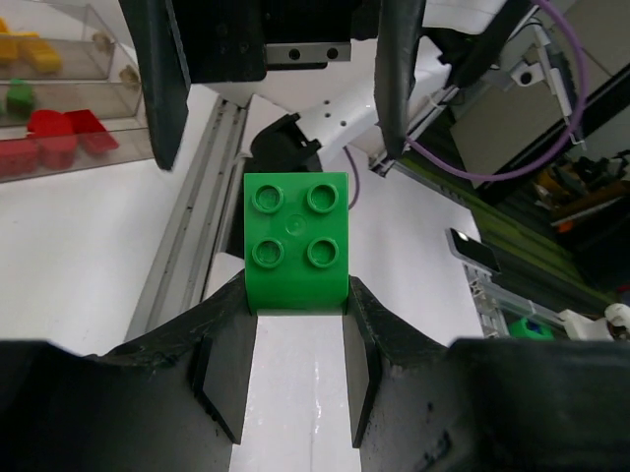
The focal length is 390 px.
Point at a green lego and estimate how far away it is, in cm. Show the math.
Position in the image: (21, 97)
Endpoints: (20, 80), (20, 116)
Size in the image = 116 - 80 = 36 px
Physical size ~ 4.0 cm
Depth = focal length * physical size / size in the image = 390 * 4.0 / 36 = 43.3 cm
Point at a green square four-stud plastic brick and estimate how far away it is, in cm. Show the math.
Position in the image: (296, 211)
Endpoints: (296, 173), (296, 309)
Size in the image = 309 - 173 = 136 px
Physical size ~ 4.4 cm
Depth = focal length * physical size / size in the image = 390 * 4.4 / 136 = 12.6 cm
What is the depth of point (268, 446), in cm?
38.6
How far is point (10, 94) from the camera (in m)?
0.424
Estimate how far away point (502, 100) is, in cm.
358.2
